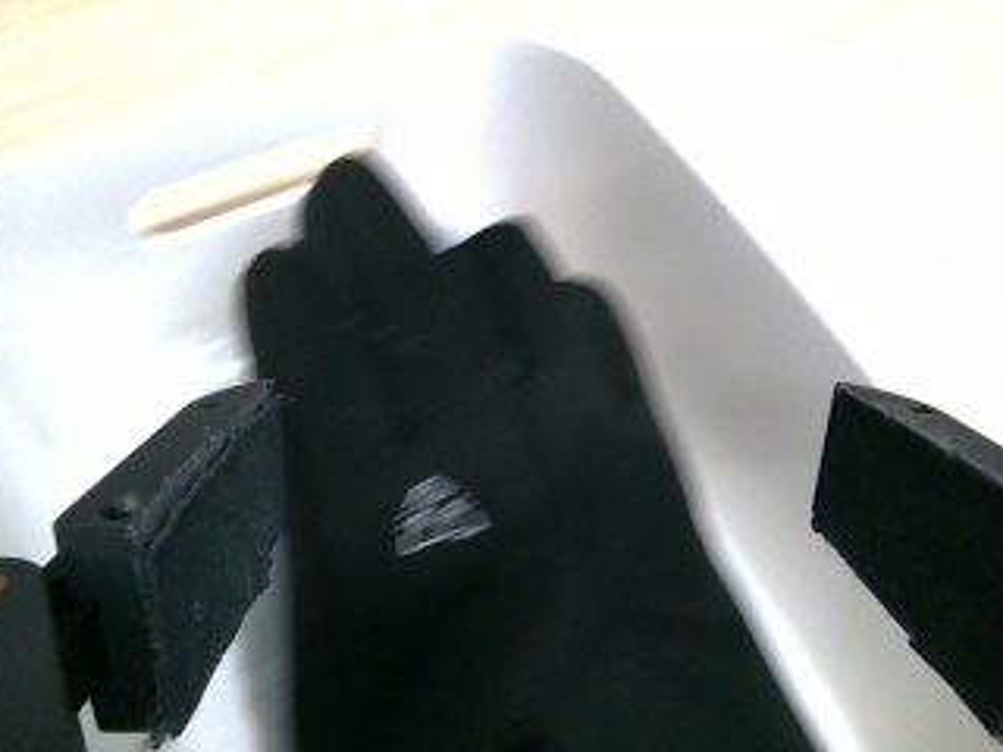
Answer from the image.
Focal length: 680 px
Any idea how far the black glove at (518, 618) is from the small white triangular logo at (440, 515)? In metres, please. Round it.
0.04 metres.

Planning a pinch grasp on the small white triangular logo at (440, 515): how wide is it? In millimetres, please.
26 millimetres.

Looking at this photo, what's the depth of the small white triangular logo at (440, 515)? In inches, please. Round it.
9 inches.

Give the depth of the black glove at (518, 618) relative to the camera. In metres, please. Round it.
0.20 metres.

